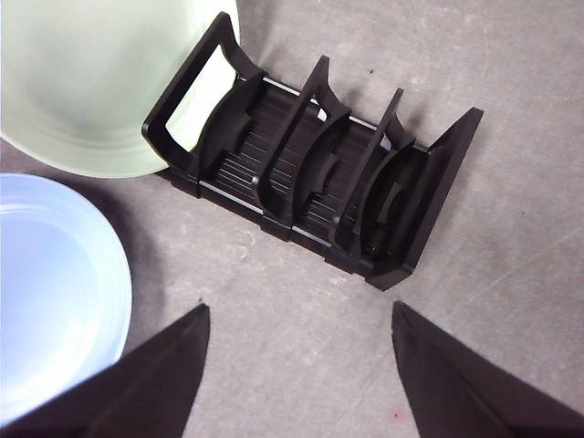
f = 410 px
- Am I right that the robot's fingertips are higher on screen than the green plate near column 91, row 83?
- Nope.
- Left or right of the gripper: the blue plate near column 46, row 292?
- Aligning the TCP with the blue plate near column 46, row 292 requires a shift to the left.
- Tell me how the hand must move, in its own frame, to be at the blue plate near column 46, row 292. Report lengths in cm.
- Measured from the fingertips in gripper coordinates, the blue plate near column 46, row 292 lies 18.2 cm to the left, 8.5 cm down and 15.3 cm forward.
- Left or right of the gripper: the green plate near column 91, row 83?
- Aligning the TCP with the green plate near column 91, row 83 requires a shift to the left.
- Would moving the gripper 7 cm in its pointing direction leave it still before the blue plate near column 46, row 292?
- yep
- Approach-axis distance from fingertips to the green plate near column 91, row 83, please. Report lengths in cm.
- Ignoring sideways offset, the green plate near column 91, row 83 is ahead of the fingertips along the gripper's pointing direction by 19.0 cm.
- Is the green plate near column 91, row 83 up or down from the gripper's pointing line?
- In the gripper frame, pointing straight at the green plate near column 91, row 83 requires the gripper to move up.
